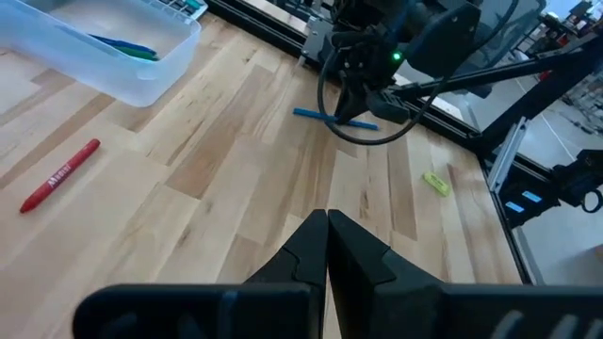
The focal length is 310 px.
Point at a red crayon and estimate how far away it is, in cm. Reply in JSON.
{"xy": [59, 176], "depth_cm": 24.8}
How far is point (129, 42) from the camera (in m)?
0.398
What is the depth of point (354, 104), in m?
0.431
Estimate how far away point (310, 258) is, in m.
0.069
